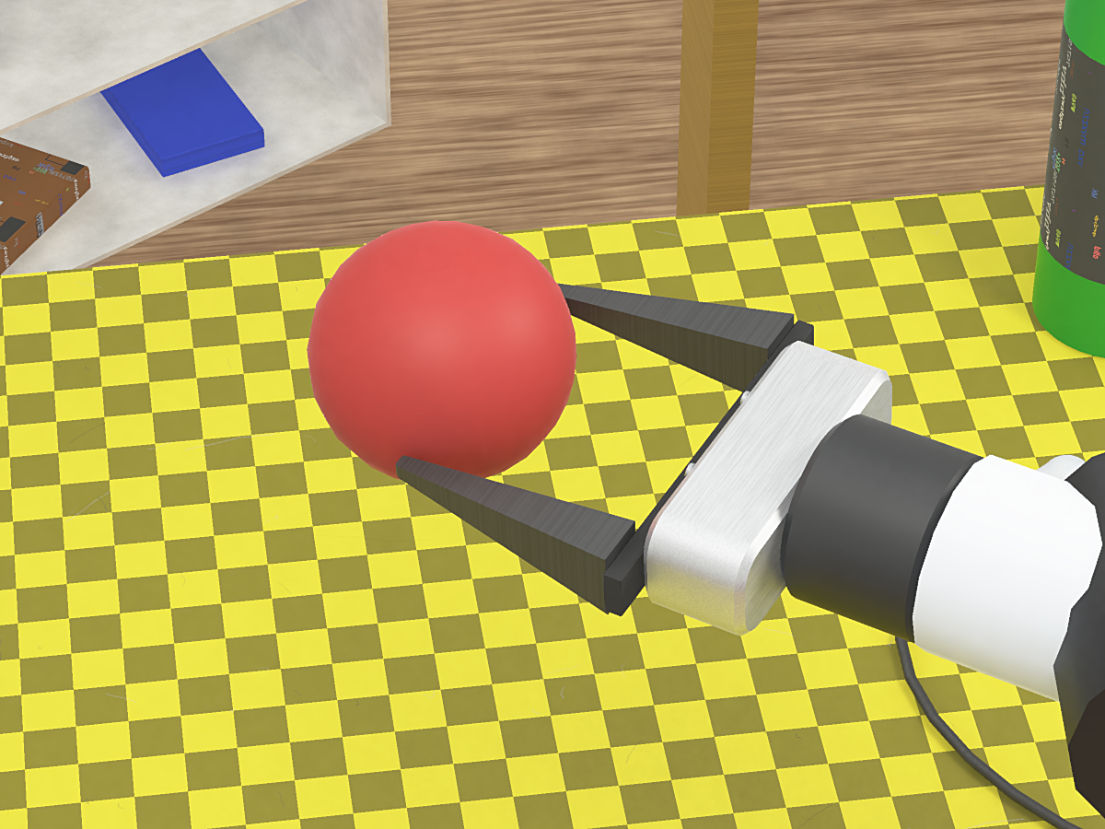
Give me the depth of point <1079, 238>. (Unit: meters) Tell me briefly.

1.56 metres.

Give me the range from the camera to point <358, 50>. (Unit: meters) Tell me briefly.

Estimated at 3.25 metres.

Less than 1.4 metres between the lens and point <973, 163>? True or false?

false

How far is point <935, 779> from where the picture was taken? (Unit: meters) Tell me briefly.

Somewhere near 1.40 metres.

